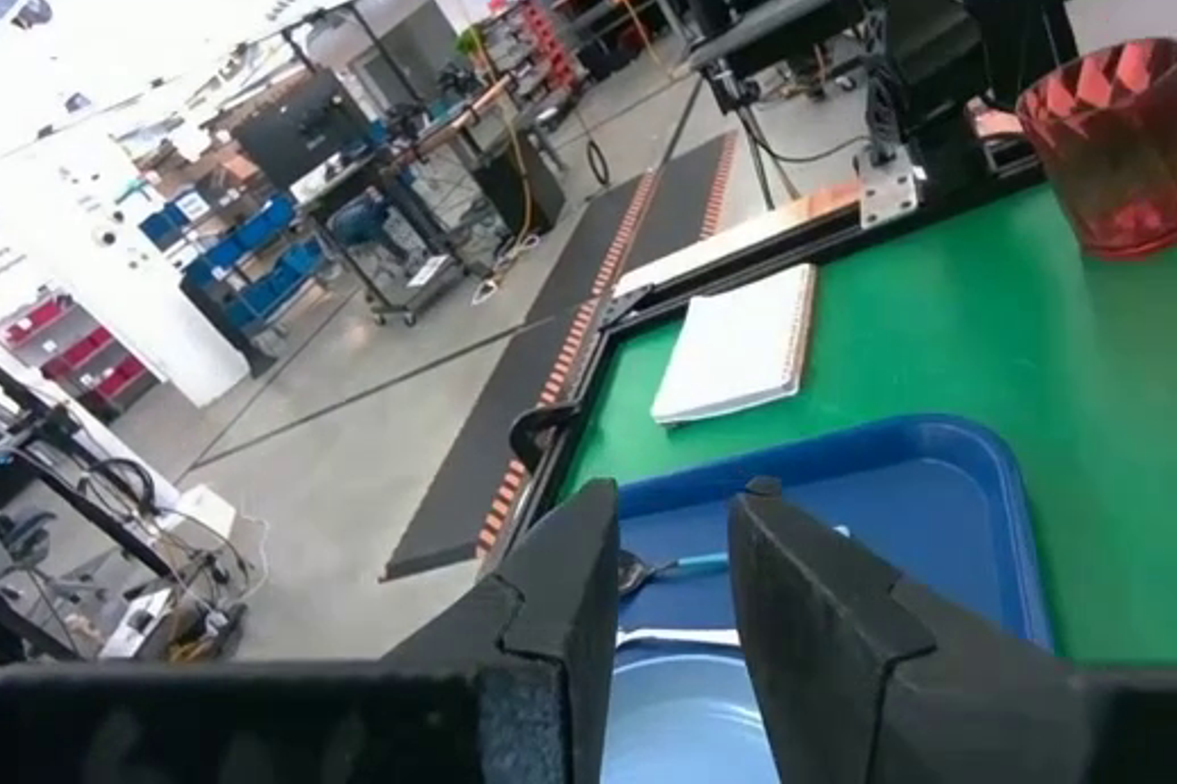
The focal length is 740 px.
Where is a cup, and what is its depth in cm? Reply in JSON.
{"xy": [1114, 144], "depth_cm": 45.6}
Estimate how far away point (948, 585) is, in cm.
38.4
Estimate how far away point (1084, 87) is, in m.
0.512
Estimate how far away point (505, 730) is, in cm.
4.1
